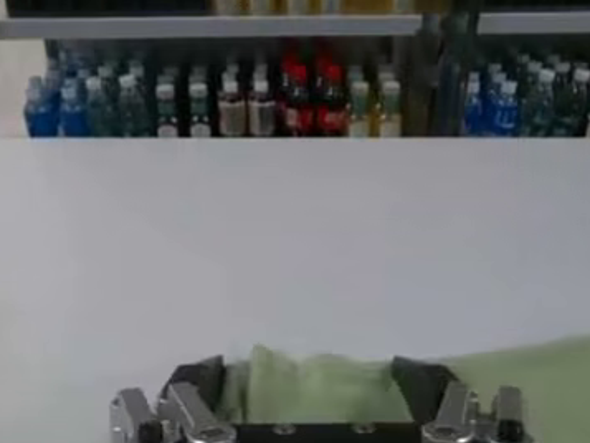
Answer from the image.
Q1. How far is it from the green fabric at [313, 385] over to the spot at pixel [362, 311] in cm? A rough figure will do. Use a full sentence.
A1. The direct distance between the green fabric at [313, 385] and the spot at pixel [362, 311] works out to 5 centimeters.

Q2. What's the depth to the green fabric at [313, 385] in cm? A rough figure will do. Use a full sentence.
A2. Seen from the camera, the green fabric at [313, 385] lies at a depth of 23 centimeters.

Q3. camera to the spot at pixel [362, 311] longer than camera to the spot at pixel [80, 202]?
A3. nope

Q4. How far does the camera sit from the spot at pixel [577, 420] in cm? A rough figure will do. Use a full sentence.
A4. Measured from the camera, the spot at pixel [577, 420] is 21 centimeters away.

